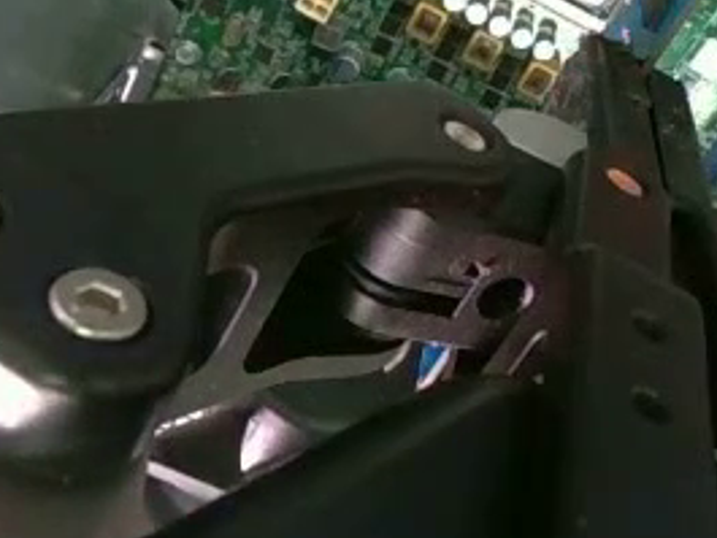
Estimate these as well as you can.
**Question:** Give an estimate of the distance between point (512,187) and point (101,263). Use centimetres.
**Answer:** I get 5.5cm.

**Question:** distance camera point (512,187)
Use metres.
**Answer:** Roughly 0.123m.

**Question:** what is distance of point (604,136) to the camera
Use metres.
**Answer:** Its depth is about 0.132m.

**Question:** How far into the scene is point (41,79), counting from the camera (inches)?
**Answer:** It's about 9.8in away.

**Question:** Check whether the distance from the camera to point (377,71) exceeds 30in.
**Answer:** No

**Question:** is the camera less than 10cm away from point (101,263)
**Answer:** Yes

